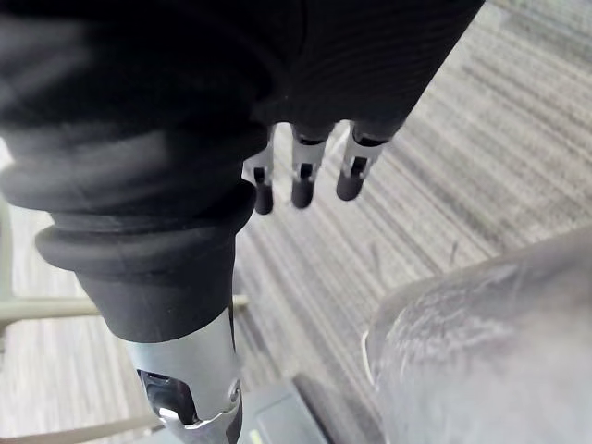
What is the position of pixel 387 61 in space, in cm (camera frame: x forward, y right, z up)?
(6.7, 2.4, 4.1)

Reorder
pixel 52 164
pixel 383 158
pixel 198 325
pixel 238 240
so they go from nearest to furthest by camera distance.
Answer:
pixel 52 164 < pixel 198 325 < pixel 383 158 < pixel 238 240

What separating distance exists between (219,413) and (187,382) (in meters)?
0.017

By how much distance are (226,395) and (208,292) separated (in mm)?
38

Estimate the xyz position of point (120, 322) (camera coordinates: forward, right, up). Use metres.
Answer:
(0.067, -0.041, -0.022)

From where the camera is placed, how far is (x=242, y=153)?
2.30 inches

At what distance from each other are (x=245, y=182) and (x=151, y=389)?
2.50 inches

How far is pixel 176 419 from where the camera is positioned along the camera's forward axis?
77 mm

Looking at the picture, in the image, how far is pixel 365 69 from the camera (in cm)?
6.8

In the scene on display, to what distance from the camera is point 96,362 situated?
117.2 cm

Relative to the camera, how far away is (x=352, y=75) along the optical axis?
2.72 inches

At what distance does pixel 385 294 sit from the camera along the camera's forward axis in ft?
1.307

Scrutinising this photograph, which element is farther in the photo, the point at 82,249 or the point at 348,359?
the point at 348,359

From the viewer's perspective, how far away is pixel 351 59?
0.063 metres

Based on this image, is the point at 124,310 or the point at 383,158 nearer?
the point at 124,310

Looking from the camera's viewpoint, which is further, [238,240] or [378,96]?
[238,240]

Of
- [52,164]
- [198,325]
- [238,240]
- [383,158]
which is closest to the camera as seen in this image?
[52,164]

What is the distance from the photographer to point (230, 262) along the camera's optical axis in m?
0.073

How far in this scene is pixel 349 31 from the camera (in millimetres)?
55

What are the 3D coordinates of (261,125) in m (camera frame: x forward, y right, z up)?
(0.063, -0.006, 0.024)

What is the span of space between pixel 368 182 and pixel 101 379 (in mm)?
1325

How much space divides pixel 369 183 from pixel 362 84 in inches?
14.88
